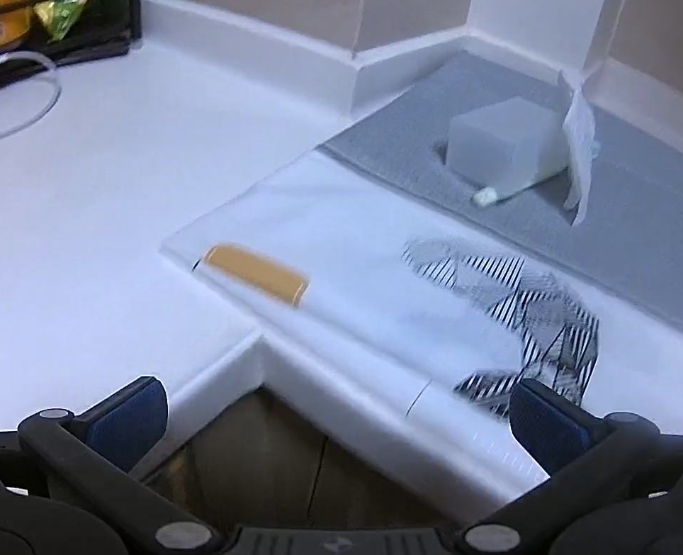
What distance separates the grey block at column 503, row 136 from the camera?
363 mm

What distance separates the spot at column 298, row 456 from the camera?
370 mm

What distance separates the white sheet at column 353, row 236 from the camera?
308 mm

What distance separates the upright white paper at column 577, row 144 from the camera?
359 mm

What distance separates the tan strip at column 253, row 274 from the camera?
275 mm

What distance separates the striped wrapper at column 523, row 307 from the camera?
284 mm

